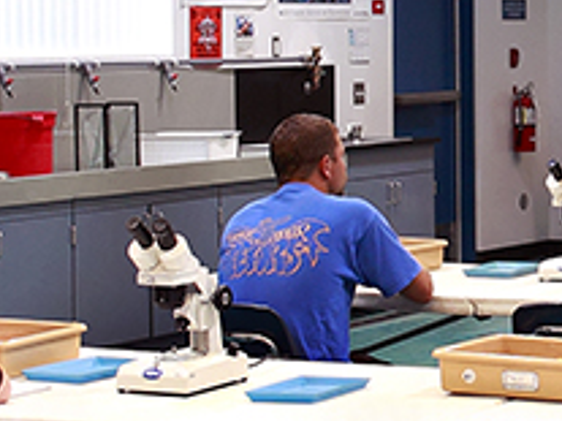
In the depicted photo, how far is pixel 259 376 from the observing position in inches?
193

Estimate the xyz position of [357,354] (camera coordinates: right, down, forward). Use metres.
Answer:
(0.20, 0.37, 6.48)

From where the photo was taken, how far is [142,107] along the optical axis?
10596mm

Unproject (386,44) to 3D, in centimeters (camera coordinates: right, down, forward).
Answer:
(52, -81, 1223)

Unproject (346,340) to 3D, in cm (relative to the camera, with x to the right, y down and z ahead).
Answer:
(15, 30, 581)

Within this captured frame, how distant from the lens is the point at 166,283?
4706 millimetres

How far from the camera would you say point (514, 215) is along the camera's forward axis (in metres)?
13.4

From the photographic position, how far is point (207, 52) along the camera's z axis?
11.1 meters

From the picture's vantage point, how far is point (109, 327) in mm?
9487

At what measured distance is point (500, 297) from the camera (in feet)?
20.5

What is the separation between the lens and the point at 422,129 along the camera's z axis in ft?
41.8

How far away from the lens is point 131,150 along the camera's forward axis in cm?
1022
